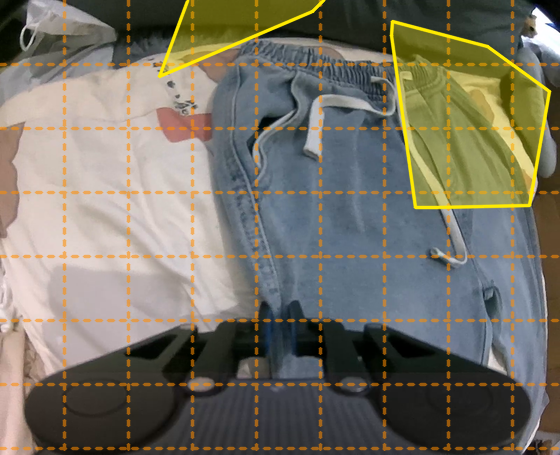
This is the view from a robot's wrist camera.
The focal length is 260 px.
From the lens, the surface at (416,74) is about 24.7 centimetres away.
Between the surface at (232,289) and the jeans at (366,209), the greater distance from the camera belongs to the jeans at (366,209).
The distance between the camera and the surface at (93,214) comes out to 13.7 centimetres.
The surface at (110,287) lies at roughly 13.8 centimetres from the camera.
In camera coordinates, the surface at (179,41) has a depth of 21.1 centimetres.
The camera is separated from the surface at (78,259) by 13.1 centimetres.
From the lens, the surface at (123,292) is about 14.1 centimetres away.
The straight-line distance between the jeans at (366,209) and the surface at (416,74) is 21.7 centimetres.
